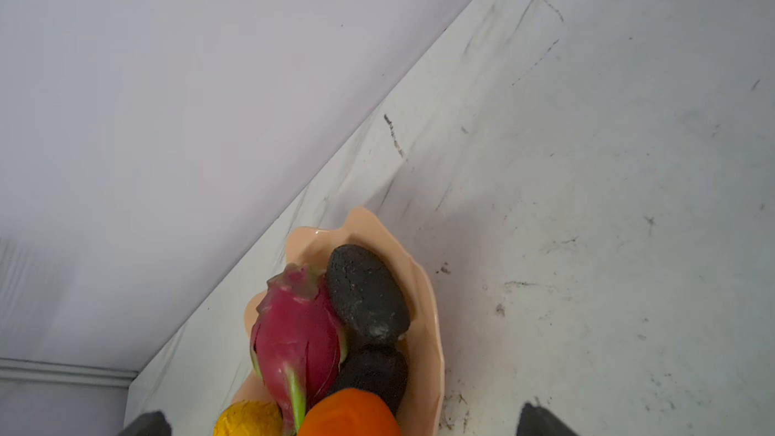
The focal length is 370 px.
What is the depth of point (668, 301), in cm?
20.1
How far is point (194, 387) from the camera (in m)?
0.623
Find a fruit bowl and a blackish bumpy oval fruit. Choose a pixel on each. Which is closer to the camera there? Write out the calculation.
Fruit bowl: pixel (309, 243), depth ≈ 37.7 cm
Blackish bumpy oval fruit: pixel (368, 303), depth ≈ 28.2 cm
Compare the depths: 28.2 < 37.7
Closer: blackish bumpy oval fruit
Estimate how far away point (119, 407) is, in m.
0.866
